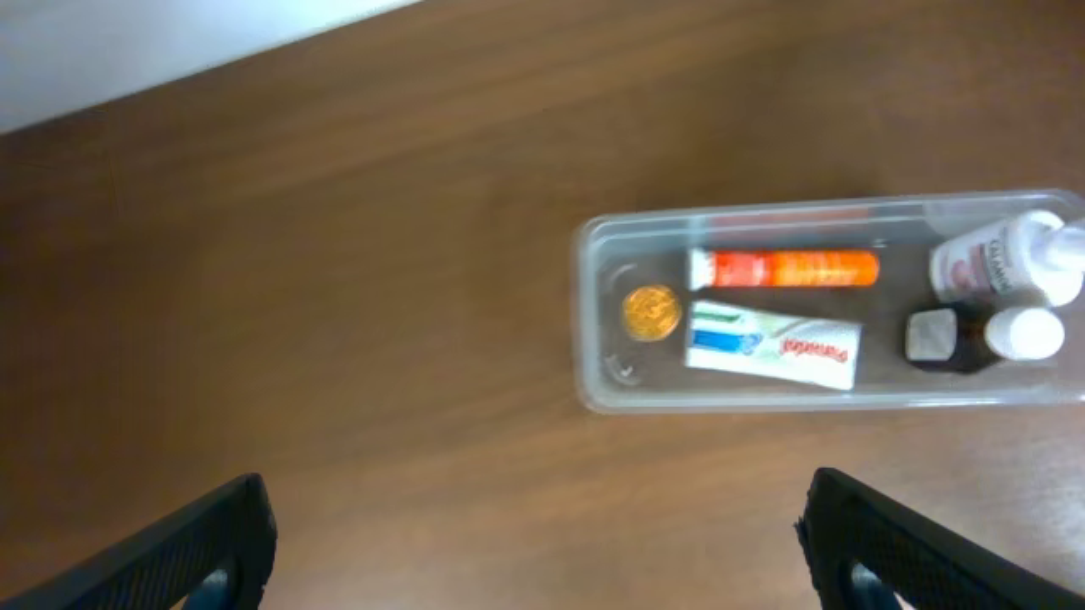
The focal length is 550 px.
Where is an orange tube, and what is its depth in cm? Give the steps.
Position in the image: (785, 268)
Opposite edges: (690, 269), (879, 269)
Span in the image = 879 − 690 = 189 px
Actual span ≈ 13.9 cm
Distance from the camera = focal length × actual span / span in the image = 550 × 13.9 / 189 = 40.4 cm
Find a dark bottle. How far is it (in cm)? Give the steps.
Position in the image: (962, 336)
Opposite edges: (984, 305), (984, 368)
Span in the image = 368 − 305 = 63 px
Actual span ≈ 4.3 cm
Distance from the camera = focal length × actual span / span in the image = 550 × 4.3 / 63 = 37.5 cm
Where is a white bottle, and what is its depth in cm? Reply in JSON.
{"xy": [1011, 263], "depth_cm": 34.0}
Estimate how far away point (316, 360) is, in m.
0.492
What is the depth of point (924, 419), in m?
0.417
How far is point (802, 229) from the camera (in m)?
0.409
